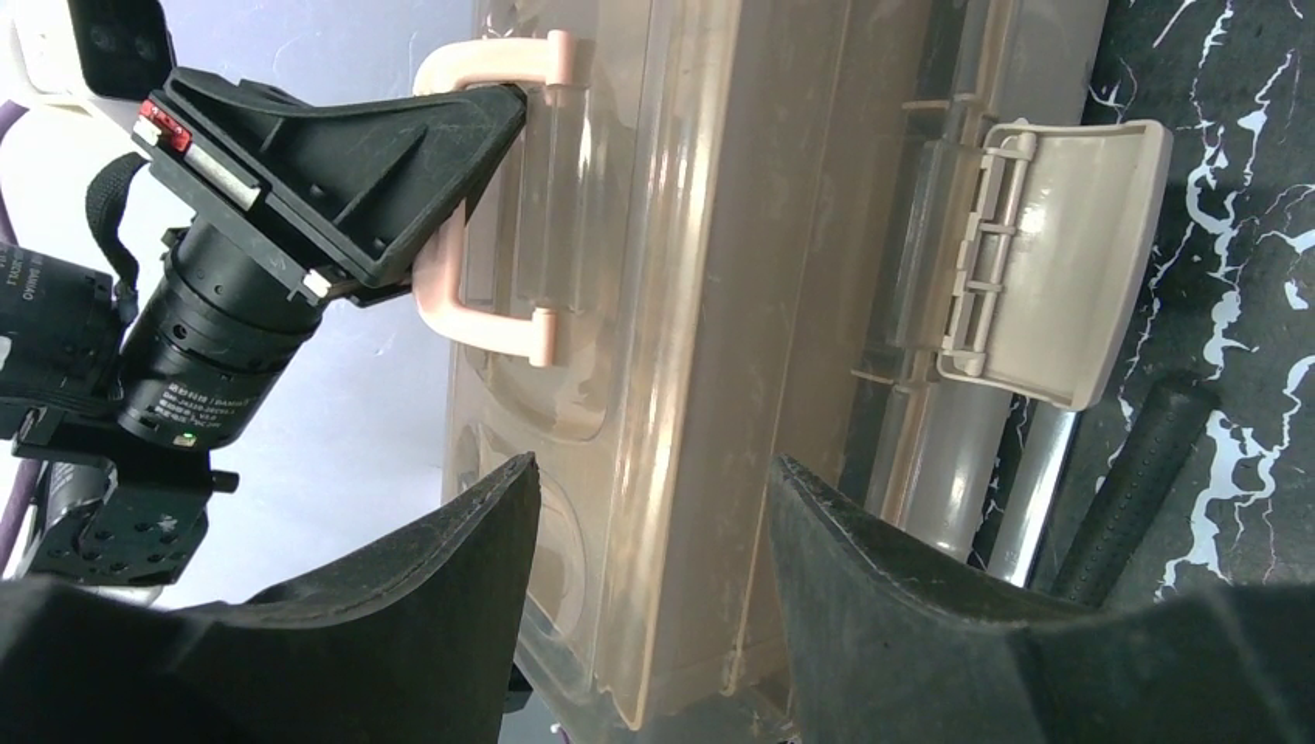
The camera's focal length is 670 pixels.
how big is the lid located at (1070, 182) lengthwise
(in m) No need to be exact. Roughly 0.09 m at its longest.
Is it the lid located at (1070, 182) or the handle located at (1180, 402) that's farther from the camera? The handle lies farther out.
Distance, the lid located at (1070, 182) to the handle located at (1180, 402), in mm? About 122 mm, straight-line.
